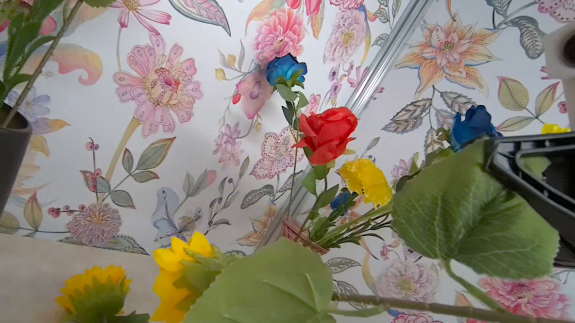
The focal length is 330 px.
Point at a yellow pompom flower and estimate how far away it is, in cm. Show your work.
Pixel: (96, 290)
Opposite edges: (83, 273), (107, 315)
Size in pixels = √((107 − 83)² + (315 − 273)²) = 48 px
Real size ≈ 5.8 cm
Distance = focal length × real size ÷ size in pixels = 330 × 5.8 ÷ 48 = 39.9 cm
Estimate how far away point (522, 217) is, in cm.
14.9
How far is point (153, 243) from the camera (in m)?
0.676
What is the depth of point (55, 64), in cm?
43.4
